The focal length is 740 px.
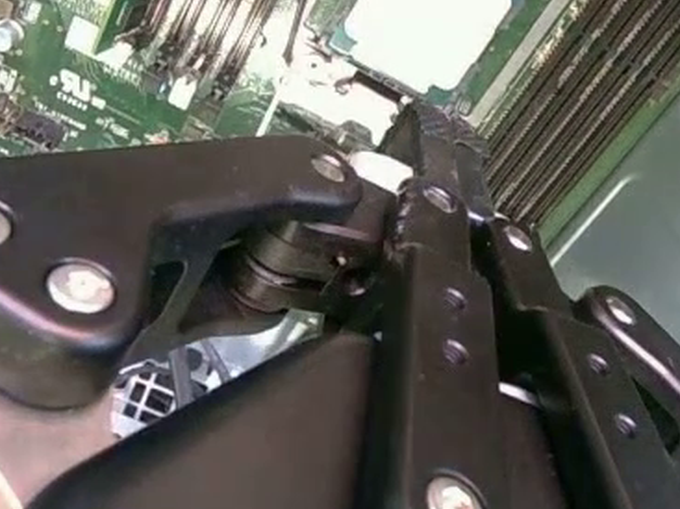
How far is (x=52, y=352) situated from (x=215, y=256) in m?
0.037

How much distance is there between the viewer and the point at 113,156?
91 millimetres

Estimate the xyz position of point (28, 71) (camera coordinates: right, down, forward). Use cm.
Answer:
(-11.0, -6.5, 26.1)

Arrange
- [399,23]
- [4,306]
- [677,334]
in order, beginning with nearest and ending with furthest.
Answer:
[4,306], [677,334], [399,23]

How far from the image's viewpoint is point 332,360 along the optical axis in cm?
8.3

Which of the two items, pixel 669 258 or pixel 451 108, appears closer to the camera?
pixel 669 258

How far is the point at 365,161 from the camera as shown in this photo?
138 millimetres

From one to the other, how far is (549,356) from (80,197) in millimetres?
60

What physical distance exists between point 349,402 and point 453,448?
0.014 metres

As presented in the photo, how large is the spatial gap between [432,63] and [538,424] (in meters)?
0.170

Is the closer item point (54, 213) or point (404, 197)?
point (54, 213)

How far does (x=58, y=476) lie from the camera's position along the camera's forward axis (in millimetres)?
62

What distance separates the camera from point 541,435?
8.8cm

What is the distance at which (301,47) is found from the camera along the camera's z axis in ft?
0.798

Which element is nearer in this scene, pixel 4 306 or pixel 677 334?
pixel 4 306

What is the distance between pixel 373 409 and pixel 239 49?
0.193 metres

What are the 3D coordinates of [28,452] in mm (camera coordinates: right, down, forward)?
(-27, 17, 66)

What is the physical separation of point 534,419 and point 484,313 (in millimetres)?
14

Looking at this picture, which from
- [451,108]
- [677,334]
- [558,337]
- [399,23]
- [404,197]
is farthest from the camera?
[451,108]

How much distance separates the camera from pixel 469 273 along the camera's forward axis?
0.327 feet

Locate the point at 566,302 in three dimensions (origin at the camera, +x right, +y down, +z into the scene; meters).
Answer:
(0.036, 0.008, 0.117)

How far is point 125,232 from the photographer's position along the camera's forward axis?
8.0 cm

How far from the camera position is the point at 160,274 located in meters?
0.096
